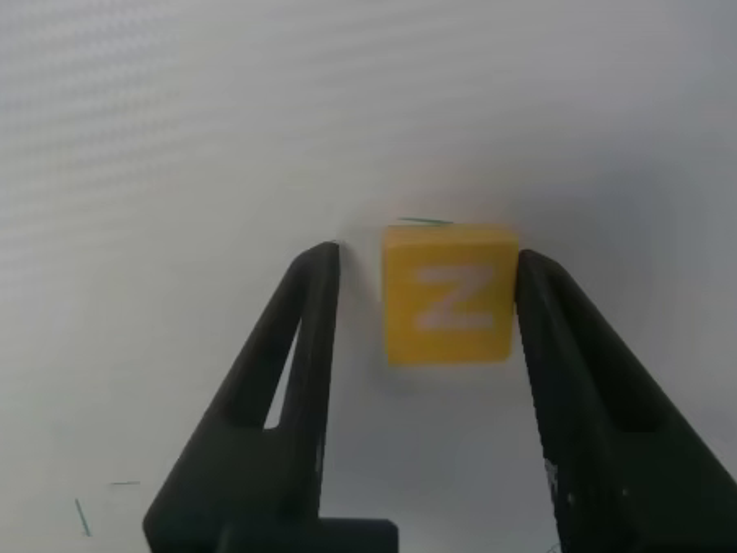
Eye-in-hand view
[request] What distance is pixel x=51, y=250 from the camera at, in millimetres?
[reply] In camera coordinates, pixel x=51, y=250 has a depth of 126 millimetres.
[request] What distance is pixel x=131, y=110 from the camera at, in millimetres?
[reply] In camera coordinates, pixel x=131, y=110 has a depth of 115 millimetres.
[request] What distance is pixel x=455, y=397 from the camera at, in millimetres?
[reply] In camera coordinates, pixel x=455, y=397 has a depth of 141 millimetres.
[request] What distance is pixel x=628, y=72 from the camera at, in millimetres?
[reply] In camera coordinates, pixel x=628, y=72 has a depth of 114 millimetres.
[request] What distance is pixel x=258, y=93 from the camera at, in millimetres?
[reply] In camera coordinates, pixel x=258, y=93 has a depth of 114 millimetres.
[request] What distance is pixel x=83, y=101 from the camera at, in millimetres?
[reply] In camera coordinates, pixel x=83, y=101 has a depth of 115 millimetres.
